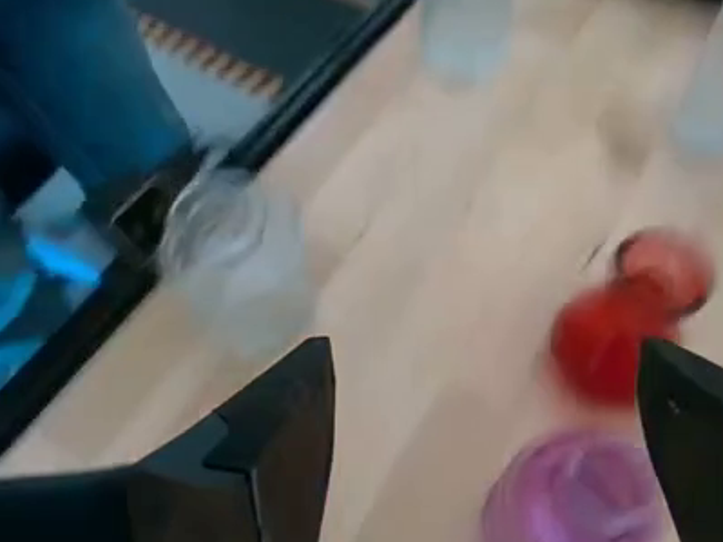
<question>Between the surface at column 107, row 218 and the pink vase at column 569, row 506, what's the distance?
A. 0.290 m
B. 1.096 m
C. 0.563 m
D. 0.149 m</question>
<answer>A. 0.290 m</answer>
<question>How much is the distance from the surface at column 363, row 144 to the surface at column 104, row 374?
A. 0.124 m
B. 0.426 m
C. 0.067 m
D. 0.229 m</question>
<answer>D. 0.229 m</answer>
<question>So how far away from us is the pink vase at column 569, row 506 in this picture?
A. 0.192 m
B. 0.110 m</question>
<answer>A. 0.192 m</answer>
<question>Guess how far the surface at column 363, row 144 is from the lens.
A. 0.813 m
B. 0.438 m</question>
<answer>B. 0.438 m</answer>
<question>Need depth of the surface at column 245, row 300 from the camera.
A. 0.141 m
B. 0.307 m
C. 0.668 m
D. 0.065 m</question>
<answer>B. 0.307 m</answer>
